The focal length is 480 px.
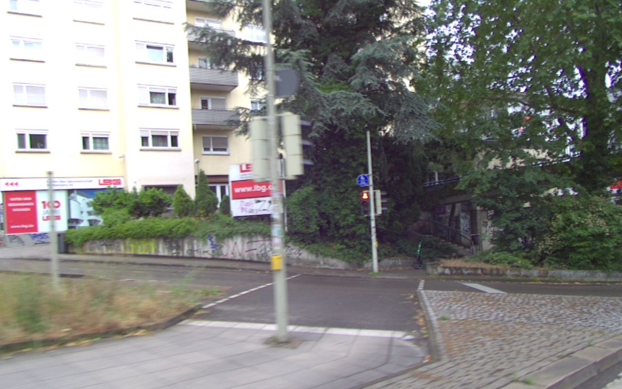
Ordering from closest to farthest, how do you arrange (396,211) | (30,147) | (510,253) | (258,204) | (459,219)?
(510,253)
(258,204)
(396,211)
(30,147)
(459,219)

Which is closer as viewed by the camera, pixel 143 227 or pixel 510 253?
pixel 510 253

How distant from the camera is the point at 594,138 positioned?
63.3 ft

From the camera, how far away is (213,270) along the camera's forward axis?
667 inches

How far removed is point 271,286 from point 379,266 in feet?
28.1

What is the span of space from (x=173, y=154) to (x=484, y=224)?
2026 centimetres

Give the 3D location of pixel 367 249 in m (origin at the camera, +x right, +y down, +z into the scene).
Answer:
(2.33, 2.26, 20.51)

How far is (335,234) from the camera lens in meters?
20.7

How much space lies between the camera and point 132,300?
7.93m

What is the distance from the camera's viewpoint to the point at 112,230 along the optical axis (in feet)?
70.8

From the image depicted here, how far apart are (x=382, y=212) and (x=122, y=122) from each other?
18285mm

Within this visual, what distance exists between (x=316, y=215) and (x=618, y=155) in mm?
13544

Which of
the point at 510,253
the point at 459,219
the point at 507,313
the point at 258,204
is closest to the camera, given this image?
the point at 507,313

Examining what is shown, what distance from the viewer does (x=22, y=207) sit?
27.1 meters

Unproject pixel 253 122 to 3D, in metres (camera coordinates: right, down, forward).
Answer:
(-0.82, -0.98, 6.79)

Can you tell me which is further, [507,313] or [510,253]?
[510,253]

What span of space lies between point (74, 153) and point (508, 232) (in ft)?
80.9

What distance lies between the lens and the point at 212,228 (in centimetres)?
2012

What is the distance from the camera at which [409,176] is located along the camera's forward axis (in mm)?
22907

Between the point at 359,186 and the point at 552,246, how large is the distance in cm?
716

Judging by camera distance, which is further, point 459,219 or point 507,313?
point 459,219

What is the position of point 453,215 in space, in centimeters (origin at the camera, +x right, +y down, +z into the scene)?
(868, 129, 3101)

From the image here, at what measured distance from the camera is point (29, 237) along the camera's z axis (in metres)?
27.1
